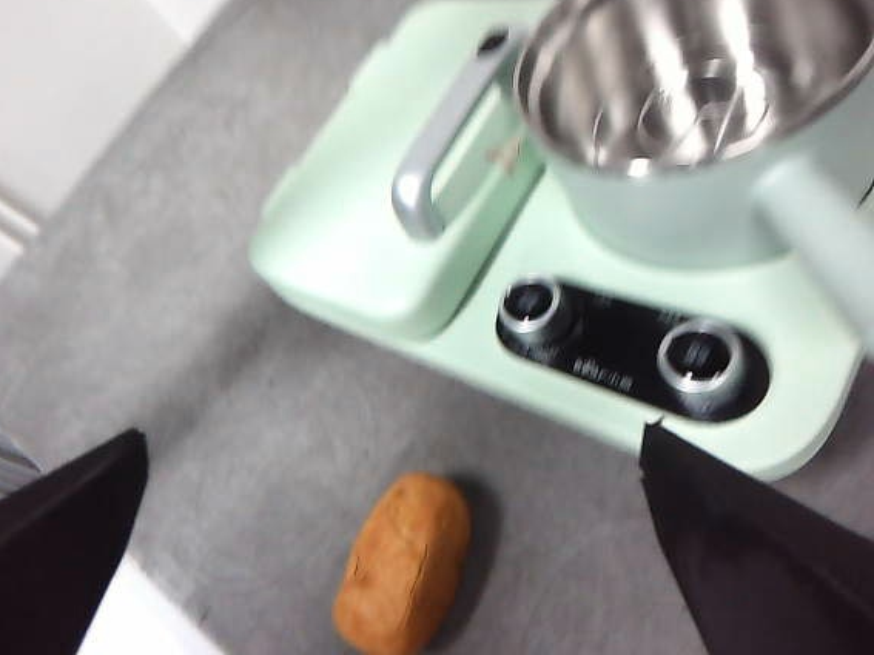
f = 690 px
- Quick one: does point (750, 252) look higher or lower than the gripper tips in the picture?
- In the picture, point (750, 252) appears higher than the gripper tips.
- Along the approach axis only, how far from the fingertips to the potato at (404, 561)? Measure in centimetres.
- For the fingertips to be even with the potato at (404, 561), the arm must advance 16.9 cm.
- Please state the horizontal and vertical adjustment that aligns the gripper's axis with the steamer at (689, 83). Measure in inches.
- In the gripper's frame, pointing the fingers straight at the steamer at (689, 83) calls for a shift of 5.9 in to the right and 1.5 in up.
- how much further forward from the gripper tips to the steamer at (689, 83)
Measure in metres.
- Along where the gripper points, the separation between its tips and the steamer at (689, 83) is 0.264 m.
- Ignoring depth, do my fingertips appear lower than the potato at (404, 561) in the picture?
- No.
